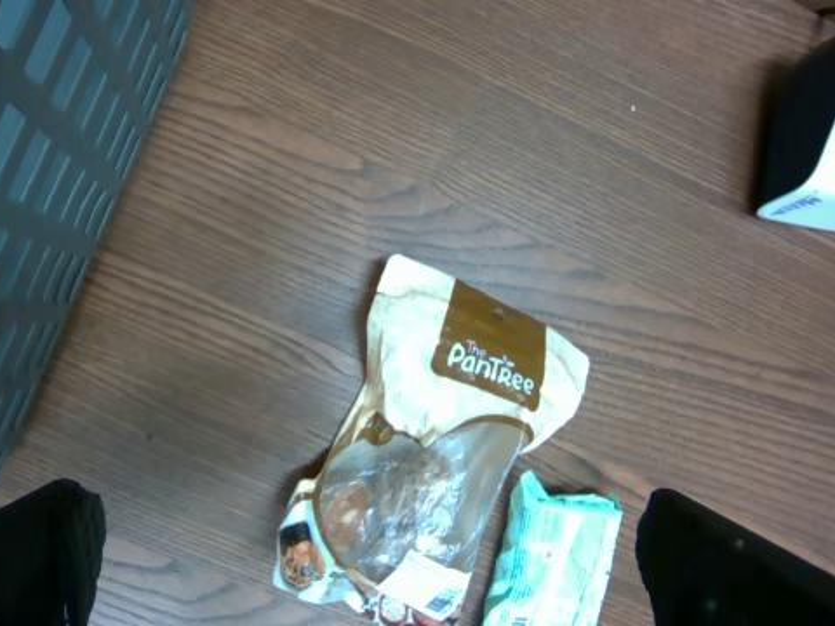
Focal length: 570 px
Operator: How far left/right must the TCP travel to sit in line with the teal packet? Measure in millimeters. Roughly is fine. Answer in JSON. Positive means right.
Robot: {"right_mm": 115}
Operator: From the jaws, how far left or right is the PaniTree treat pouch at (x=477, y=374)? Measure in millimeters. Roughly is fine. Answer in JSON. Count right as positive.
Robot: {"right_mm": 65}
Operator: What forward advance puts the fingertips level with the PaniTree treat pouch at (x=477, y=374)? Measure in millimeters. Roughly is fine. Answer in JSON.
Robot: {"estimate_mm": 211}
